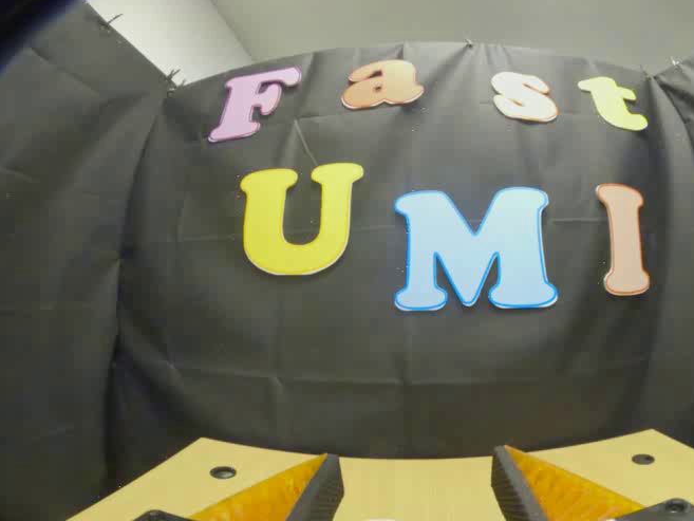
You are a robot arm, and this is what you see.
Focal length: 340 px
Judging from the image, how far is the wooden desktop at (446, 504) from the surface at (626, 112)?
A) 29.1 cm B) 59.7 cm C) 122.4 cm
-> C
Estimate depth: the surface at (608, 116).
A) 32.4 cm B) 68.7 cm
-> B
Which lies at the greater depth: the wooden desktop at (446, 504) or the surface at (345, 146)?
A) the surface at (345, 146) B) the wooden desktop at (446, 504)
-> A
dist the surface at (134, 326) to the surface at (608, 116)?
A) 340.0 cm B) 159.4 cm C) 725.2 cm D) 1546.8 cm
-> B
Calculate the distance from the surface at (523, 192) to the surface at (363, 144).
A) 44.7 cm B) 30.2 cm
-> A
